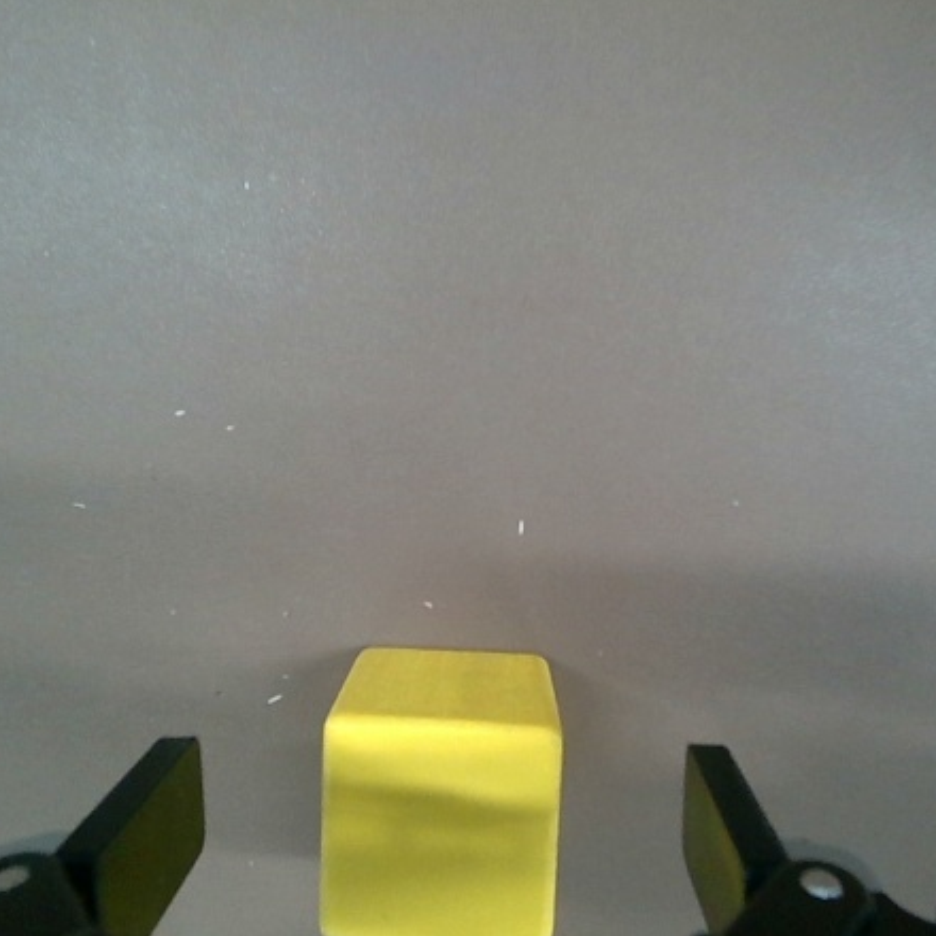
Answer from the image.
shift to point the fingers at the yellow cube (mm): left by 2, then down by 8
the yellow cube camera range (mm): 165
